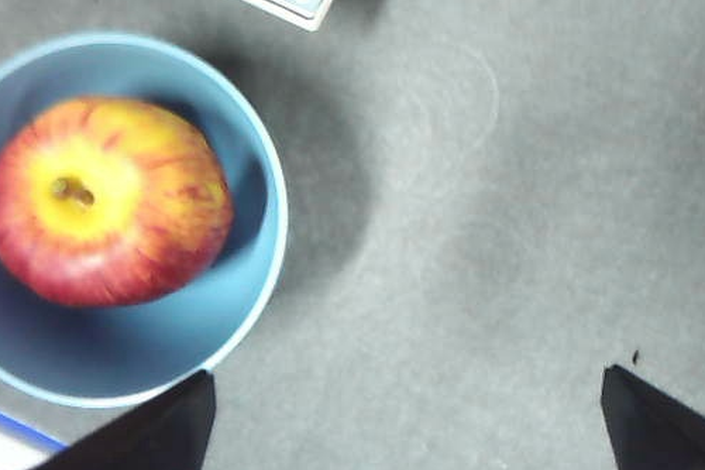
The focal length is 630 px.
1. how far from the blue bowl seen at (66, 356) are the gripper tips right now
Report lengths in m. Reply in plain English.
The gap between the jaw tips and the blue bowl seen at (66, 356) is about 0.158 m.
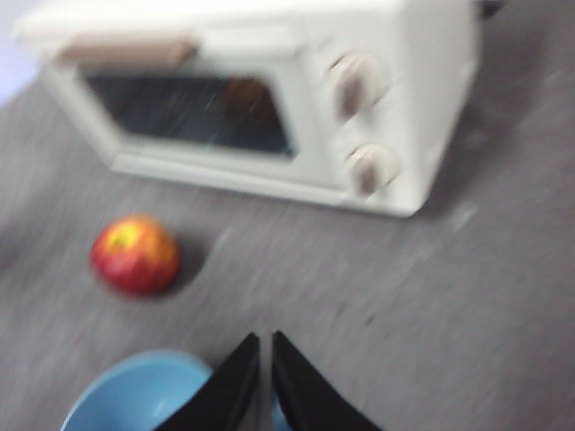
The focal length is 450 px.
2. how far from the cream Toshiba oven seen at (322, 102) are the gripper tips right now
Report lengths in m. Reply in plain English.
The gap between the jaw tips and the cream Toshiba oven seen at (322, 102) is about 0.233 m.
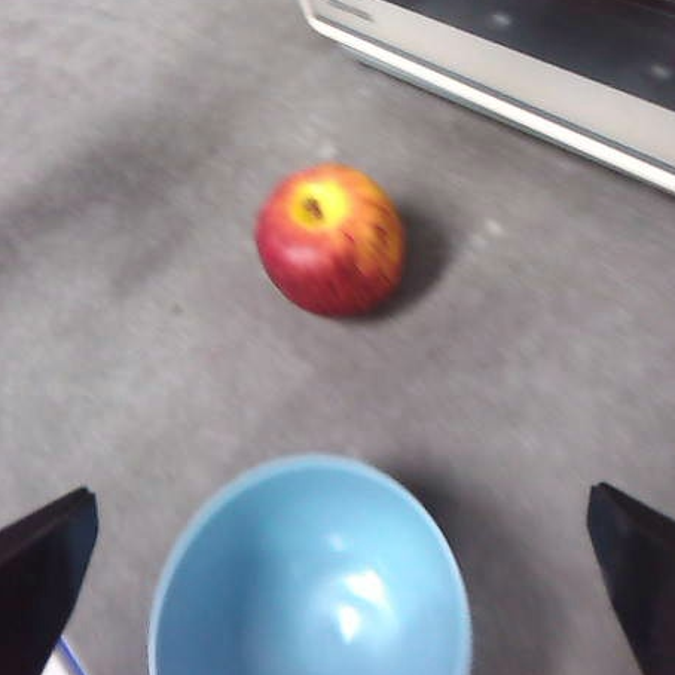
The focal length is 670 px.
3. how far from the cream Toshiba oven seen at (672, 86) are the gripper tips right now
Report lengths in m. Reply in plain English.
The gap between the jaw tips and the cream Toshiba oven seen at (672, 86) is about 0.242 m.
